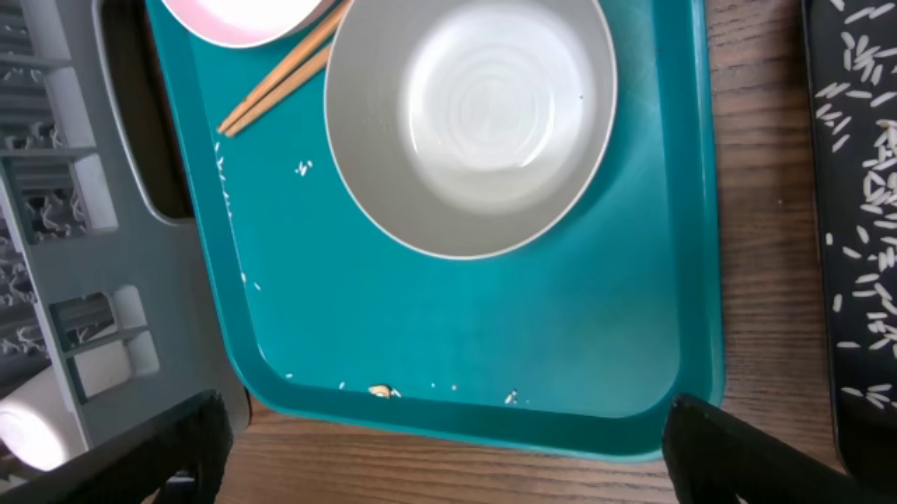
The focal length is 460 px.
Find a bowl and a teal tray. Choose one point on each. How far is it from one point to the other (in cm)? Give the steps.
Bowl: pixel (471, 84), depth ≈ 21.0 cm
Teal tray: pixel (575, 321), depth ≈ 21.5 cm
Difference across the image ≈ 12.1 cm
Depth difference = 21.5 - 21.0 = 0.5 cm
Straight-line distance = sqrt(difference across the image^2 + depth difference^2) = sqrt(12.1^2 + 0.5^2) = 12.1 cm
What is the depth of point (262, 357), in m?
0.325
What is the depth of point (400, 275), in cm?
25.6
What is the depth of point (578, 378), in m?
0.221
